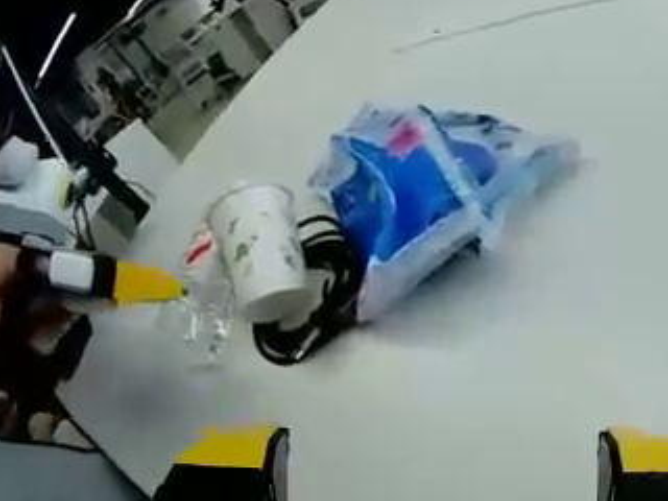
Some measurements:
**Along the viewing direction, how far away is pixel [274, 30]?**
Seen from the camera, pixel [274, 30] lies at a depth of 132.8 inches.

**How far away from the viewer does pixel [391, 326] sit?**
The camera is separated from pixel [391, 326] by 10.5 inches.

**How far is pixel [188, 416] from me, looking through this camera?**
Pixel [188, 416] appears at a camera distance of 13.2 inches.

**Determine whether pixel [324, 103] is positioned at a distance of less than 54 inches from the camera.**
yes

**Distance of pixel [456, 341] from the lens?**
Pixel [456, 341] lies at roughly 9.1 inches from the camera.

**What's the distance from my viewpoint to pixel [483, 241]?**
The camera sees pixel [483, 241] at a depth of 9.0 inches.

